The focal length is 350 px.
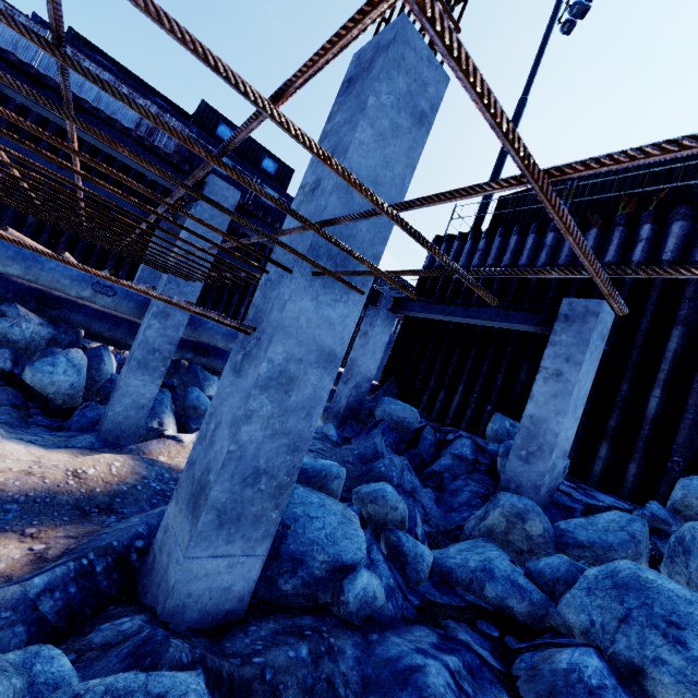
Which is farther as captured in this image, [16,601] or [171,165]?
[171,165]

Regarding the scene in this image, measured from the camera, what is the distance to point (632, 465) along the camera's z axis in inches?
255

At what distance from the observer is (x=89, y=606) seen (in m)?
2.30

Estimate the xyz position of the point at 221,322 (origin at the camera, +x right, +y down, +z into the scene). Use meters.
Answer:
(-0.90, -0.19, 2.47)

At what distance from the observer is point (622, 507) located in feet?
18.4

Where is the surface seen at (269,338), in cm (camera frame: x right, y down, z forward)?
(-53, -7, 234)

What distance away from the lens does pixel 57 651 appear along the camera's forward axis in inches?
52.3

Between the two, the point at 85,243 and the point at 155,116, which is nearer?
the point at 155,116

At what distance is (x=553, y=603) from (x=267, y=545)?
2772 millimetres

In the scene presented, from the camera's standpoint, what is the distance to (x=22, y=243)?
181cm

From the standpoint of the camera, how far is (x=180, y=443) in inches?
255

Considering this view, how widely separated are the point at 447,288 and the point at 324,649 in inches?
413

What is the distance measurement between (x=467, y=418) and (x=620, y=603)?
6.54 metres

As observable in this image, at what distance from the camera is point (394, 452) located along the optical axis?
306 inches

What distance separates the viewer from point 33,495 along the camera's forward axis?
345 cm

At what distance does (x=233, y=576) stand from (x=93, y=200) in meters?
15.6

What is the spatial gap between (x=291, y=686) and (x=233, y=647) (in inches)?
17.8

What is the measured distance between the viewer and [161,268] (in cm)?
591

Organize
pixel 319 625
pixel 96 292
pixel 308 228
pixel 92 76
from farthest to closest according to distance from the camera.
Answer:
pixel 96 292, pixel 319 625, pixel 308 228, pixel 92 76

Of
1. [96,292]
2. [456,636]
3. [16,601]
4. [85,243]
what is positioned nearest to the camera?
[16,601]

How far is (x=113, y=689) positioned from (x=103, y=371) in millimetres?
7877

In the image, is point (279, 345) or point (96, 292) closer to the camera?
point (279, 345)

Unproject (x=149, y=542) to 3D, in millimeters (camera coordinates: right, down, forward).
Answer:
(-1692, 1646, 2967)
